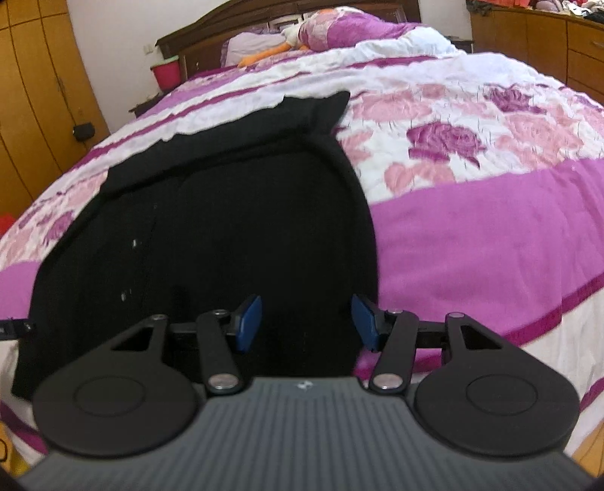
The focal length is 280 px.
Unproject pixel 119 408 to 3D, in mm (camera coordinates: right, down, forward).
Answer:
(-38, 36, 40)

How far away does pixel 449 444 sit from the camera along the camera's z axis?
0.04 metres

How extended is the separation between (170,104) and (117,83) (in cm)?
160.7

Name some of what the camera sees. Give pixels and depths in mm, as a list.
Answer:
- soft toy [287,42]: 1361 mm

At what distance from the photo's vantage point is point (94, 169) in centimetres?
51.8

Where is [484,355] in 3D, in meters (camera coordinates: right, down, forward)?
(0.047, 0.032, 0.058)

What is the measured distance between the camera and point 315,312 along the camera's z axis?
0.16 meters

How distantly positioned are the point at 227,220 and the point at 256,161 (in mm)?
98

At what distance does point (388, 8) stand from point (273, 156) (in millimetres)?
2124

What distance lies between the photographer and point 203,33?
1686 mm

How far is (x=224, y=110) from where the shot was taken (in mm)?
513

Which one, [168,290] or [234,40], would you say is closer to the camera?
[168,290]

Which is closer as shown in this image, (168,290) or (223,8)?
(168,290)

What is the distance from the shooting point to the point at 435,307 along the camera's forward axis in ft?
0.48

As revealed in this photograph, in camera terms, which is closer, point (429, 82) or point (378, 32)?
point (429, 82)

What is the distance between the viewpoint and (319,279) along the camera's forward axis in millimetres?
170

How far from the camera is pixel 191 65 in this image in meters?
1.78

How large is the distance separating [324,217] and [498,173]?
16.4cm
